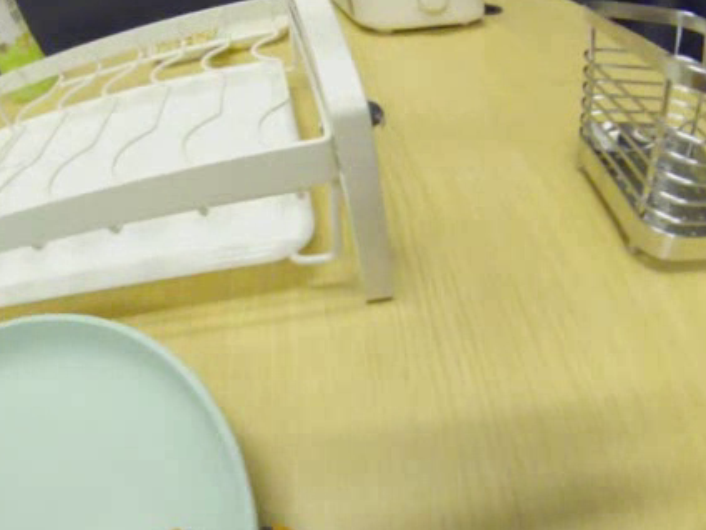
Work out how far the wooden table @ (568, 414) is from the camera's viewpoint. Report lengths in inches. I'd estimate 6.7 inches.
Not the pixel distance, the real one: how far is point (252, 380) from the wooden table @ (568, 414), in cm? It comes to 11.6 centimetres.
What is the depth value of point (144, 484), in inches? Approximately 5.9 inches.
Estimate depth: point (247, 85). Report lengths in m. Depth: 0.384 metres.
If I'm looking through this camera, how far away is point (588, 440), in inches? Depth: 6.4 inches.
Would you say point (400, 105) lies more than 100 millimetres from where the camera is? Yes.
